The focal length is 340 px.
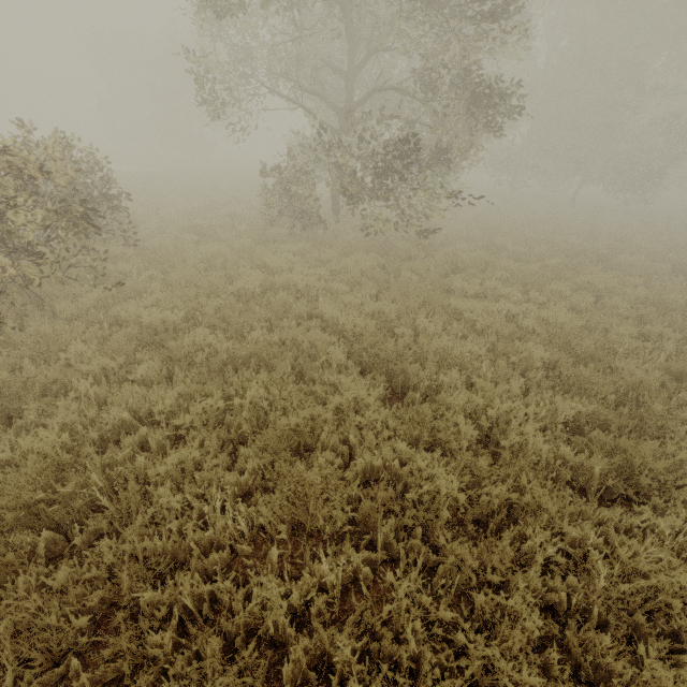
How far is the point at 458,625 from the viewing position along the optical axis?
2.86 meters

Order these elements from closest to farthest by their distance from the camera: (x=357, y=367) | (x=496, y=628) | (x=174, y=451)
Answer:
1. (x=496, y=628)
2. (x=174, y=451)
3. (x=357, y=367)

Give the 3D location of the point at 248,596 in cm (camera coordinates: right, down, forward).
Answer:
(-81, 215, 293)

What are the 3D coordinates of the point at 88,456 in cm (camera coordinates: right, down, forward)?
(-277, 123, 373)

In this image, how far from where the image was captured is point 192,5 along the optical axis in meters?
13.8

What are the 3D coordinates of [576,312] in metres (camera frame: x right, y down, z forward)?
(5.76, -0.75, 8.47)

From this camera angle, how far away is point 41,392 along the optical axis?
449 centimetres

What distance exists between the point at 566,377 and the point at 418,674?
4885 mm

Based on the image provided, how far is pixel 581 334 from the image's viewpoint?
6.75 metres

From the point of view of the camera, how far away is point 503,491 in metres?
3.42

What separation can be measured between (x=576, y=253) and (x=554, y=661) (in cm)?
1433

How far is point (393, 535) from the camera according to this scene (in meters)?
3.12

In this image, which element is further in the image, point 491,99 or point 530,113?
point 530,113

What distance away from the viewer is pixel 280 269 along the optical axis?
29.1ft

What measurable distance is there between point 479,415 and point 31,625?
187 inches

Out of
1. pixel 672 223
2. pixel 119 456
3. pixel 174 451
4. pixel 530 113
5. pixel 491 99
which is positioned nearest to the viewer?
pixel 174 451

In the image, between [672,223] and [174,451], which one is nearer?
[174,451]

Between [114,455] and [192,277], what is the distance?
4805 millimetres

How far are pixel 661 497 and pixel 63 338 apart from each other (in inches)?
327

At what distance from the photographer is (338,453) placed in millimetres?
4074

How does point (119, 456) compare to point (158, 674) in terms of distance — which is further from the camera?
point (119, 456)

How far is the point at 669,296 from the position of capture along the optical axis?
28.5ft

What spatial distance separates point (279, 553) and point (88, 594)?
58.9 inches
